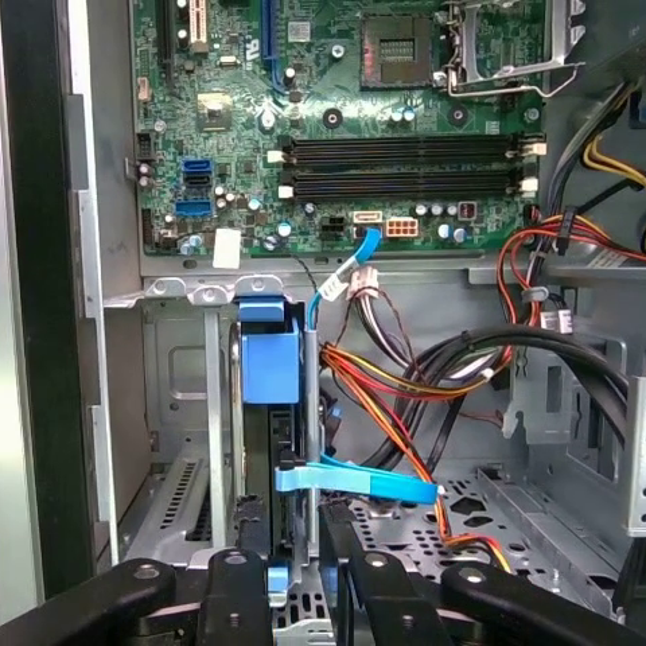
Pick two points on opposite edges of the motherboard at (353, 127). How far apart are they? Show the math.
Actual size ≈ 24.9 cm
Edges: (137, 127), (541, 127)
Size in pixels = 541 - 137 = 404 px
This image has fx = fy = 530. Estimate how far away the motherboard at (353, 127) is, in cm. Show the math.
Depth = focal length * actual size / size in pixels = 530 * 24.9 / 404 = 32.7 cm
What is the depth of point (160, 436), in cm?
36.8
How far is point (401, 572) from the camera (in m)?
0.11
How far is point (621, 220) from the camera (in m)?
0.34
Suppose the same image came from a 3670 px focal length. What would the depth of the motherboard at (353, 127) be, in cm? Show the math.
Depth = focal length * actual size / size in pixels = 3670 * 24.9 / 404 = 226.2 cm
